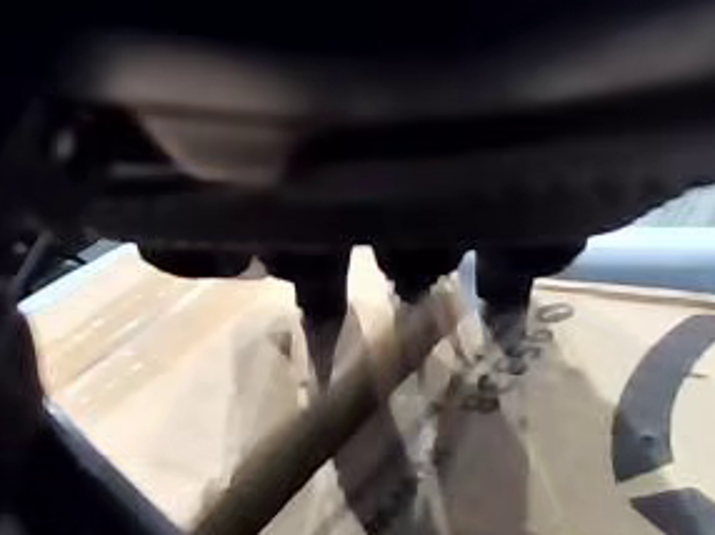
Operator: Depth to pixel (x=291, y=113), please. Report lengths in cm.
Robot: 5.7 centimetres, roughly.
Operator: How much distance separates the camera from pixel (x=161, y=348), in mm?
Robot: 217 millimetres, roughly.
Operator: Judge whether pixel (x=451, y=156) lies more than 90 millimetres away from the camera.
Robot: no
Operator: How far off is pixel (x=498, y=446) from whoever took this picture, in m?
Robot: I'd estimate 0.158 metres.
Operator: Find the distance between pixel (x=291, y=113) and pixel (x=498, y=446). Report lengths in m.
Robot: Around 0.118 metres.
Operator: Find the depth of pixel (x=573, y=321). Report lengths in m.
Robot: 0.190 metres, roughly.
